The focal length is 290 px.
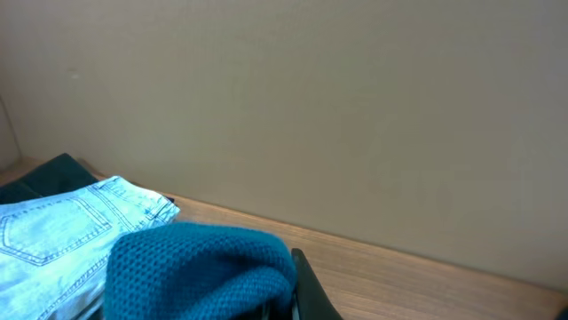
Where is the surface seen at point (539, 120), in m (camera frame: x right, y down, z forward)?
(0.390, -0.061, 0.435)

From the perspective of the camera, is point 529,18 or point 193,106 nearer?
point 529,18

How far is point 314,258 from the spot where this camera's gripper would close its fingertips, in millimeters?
541

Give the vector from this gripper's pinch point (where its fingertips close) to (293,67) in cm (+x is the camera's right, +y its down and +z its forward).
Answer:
(1.5, -17.9, 35.2)

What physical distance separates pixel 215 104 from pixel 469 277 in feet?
2.19

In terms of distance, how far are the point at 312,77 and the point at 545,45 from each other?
1.017 ft

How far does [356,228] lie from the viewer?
642 millimetres

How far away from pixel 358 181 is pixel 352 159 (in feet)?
0.18

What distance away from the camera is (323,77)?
1.474 feet

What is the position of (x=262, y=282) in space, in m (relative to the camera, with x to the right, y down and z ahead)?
(-0.005, 0.030, 0.070)

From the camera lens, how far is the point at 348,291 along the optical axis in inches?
21.93

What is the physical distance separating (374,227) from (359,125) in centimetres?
25.9

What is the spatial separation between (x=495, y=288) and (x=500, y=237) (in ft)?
0.43

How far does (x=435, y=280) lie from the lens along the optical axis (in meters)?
0.62

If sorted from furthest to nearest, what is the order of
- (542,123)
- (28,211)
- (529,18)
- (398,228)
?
1. (398,228)
2. (28,211)
3. (542,123)
4. (529,18)

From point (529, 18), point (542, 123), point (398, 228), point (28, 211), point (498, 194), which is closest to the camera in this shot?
point (529, 18)

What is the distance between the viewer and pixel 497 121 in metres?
0.45

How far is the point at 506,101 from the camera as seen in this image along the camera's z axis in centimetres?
42.7

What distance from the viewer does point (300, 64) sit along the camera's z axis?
1.452 ft

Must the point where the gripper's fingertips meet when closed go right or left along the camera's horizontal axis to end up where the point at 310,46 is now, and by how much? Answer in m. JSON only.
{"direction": "right", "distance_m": 0.039}

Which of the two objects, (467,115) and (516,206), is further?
(516,206)

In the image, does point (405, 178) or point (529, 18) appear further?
point (405, 178)

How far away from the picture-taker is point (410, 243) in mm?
646

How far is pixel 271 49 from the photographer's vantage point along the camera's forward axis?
0.43m

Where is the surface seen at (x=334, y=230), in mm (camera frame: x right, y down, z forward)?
(114, 160, 659)

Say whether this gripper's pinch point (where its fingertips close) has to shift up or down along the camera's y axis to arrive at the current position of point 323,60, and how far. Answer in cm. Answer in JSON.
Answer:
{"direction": "up", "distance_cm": 18.4}

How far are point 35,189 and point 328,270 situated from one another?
1.931 feet
